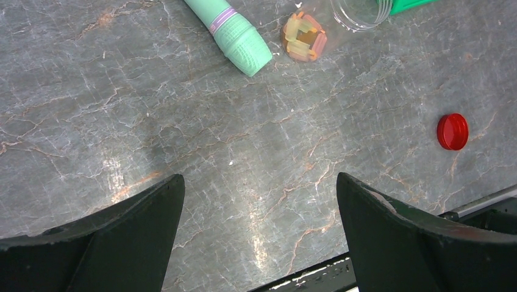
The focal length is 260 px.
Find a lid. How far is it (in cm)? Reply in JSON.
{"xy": [453, 126], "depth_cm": 45.0}
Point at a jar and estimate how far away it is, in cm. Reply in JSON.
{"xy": [327, 21], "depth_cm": 36.5}
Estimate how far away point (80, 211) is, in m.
0.259
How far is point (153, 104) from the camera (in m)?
0.284
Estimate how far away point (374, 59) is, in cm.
39.6
